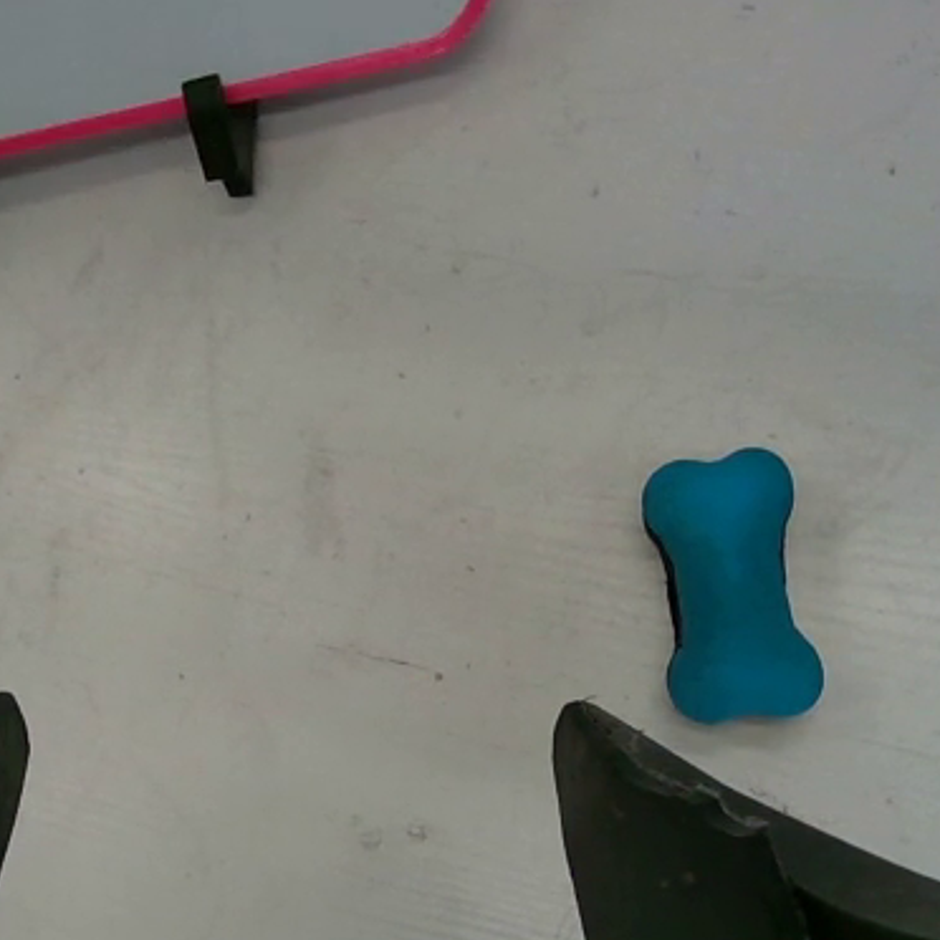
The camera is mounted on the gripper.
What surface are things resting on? They are on a pale, whitish surface with small specks and scuff marks.
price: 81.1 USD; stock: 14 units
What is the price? The price is 81.1 USD.
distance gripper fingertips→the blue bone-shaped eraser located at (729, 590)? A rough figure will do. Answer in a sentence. The gap is 16 cm.
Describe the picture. A blue bone-shaped object lies on a pale, scuffed surface, with a pink-edged board and a black clip at the upper left and dark gripper fingers at the bottom.
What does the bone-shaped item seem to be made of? It seems to have a soft foam or felt-like body with a darker layer underneath.
